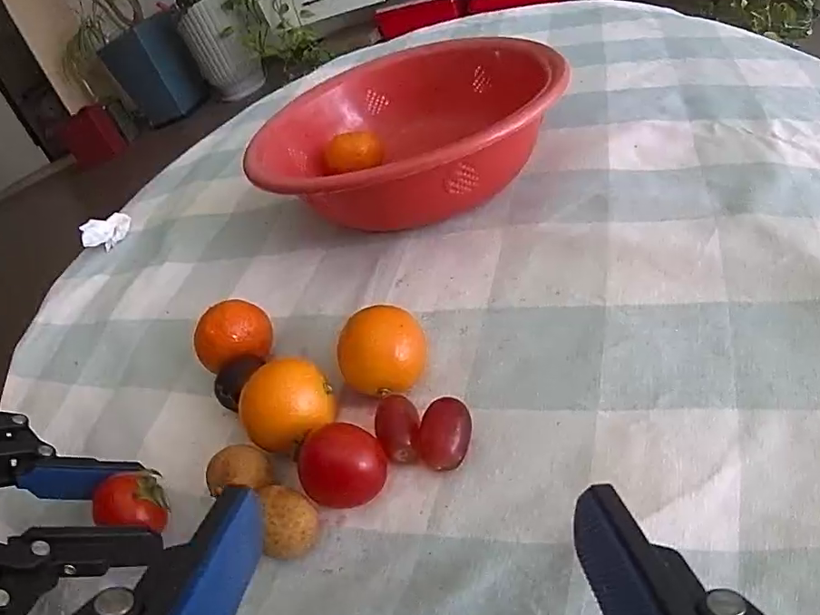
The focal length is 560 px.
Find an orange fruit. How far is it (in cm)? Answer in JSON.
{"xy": [379, 344], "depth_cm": 21.6}
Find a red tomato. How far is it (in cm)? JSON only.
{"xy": [339, 463], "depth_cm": 18.9}
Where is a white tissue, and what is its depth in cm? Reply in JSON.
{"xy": [112, 229], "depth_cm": 43.2}
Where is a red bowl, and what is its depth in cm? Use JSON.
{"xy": [455, 111], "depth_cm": 36.6}
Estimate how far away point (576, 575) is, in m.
0.16
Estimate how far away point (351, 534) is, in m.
0.20
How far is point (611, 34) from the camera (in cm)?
42.2
